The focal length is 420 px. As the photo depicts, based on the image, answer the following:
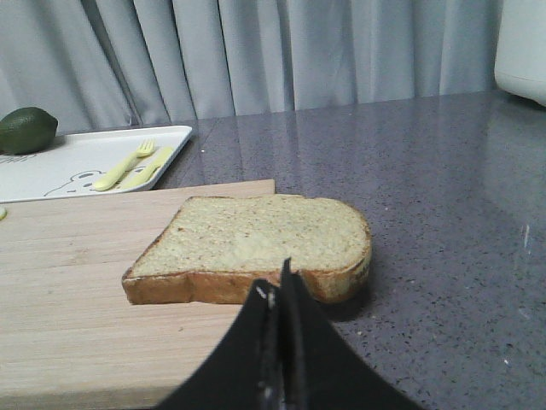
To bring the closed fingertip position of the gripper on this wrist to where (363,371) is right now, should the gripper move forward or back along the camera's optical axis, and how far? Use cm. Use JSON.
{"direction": "back", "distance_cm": 4.6}

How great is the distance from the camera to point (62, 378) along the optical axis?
20.2 cm

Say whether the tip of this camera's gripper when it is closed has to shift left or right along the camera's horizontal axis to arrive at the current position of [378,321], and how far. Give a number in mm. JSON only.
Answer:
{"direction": "right", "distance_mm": 58}

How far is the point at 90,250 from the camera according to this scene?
0.314 meters

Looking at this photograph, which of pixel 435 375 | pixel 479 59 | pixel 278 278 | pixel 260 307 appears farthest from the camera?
pixel 479 59

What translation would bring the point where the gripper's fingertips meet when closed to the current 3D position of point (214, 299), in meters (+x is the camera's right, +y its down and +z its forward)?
(-0.035, 0.028, 0.125)

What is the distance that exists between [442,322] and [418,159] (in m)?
0.272

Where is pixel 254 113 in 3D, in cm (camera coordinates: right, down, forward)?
(-2.9, -14.9, 76.6)

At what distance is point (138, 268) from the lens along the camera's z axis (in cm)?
25.0

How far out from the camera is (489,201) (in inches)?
14.13

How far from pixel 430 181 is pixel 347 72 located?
0.375 metres

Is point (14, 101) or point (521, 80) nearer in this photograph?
point (521, 80)

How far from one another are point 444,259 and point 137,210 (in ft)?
0.828

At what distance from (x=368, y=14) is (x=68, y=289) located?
0.599 m

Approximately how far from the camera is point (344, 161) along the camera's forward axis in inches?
19.25

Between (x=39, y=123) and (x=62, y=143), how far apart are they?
0.058 metres

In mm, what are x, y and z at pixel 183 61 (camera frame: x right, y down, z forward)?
(-151, -234, 737)

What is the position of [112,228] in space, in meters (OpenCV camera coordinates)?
(-0.129, 0.027, 0.344)

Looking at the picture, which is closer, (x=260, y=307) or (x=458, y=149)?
(x=260, y=307)

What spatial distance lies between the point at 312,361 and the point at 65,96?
31.56 inches

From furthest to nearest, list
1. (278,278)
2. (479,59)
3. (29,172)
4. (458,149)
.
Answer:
(479,59)
(29,172)
(458,149)
(278,278)

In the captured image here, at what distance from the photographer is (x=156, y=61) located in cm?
72.8

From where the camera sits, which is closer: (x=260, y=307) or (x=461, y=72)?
(x=260, y=307)

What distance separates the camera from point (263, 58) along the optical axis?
2.420 ft

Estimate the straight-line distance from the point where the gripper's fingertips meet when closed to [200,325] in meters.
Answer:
0.124

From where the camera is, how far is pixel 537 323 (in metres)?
0.224

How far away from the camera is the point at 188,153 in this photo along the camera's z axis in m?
0.576
